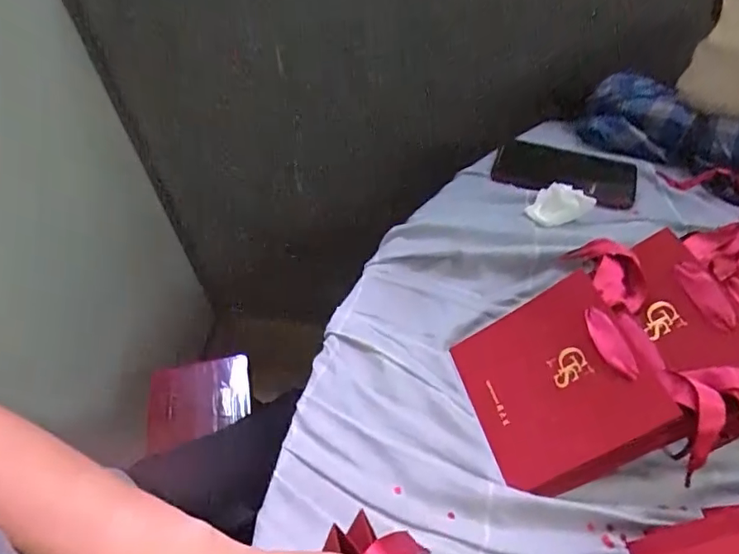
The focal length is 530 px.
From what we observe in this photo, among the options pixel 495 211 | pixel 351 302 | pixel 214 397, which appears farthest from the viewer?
pixel 214 397

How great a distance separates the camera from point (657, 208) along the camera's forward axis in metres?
0.584

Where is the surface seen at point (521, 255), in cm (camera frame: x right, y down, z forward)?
(15.5, -2.1, 53.2)

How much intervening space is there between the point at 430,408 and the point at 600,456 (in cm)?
13.7

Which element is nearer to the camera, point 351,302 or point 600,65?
point 351,302

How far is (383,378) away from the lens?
470mm

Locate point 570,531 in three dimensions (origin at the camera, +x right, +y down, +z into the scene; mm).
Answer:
(149, 189, 384)

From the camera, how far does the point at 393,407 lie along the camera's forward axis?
45.3 centimetres

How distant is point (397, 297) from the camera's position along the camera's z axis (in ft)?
1.720

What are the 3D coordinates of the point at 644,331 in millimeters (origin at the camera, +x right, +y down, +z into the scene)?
(224, 45, 421)

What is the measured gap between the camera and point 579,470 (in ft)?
1.280

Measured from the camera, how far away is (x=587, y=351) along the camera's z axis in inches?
16.37

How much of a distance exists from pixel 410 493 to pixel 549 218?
33.0 centimetres

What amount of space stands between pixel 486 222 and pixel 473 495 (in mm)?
292

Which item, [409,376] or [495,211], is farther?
[495,211]

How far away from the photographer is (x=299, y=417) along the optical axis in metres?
0.453

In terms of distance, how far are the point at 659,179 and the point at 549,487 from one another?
0.403 m

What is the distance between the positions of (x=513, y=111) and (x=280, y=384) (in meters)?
0.582

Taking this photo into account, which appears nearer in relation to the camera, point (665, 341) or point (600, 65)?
point (665, 341)

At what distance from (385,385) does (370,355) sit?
0.032 metres

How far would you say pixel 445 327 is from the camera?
0.496 m

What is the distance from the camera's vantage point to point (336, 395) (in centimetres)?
46.3

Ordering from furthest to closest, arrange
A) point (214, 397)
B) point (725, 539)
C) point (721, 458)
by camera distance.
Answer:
point (214, 397) → point (721, 458) → point (725, 539)
